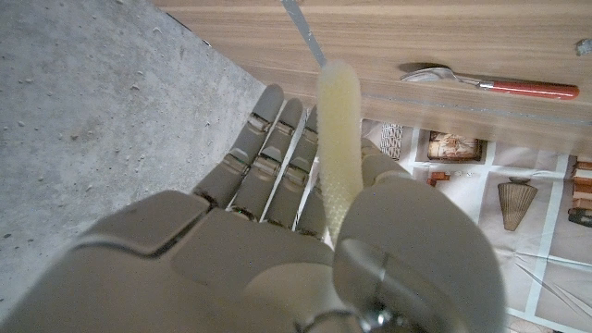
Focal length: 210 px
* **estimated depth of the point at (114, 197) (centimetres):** 31.0
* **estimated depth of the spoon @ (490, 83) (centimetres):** 26.0
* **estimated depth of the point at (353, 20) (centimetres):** 22.2
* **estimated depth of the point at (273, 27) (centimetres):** 27.5
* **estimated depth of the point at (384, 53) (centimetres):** 26.9
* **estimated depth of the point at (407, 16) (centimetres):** 19.6
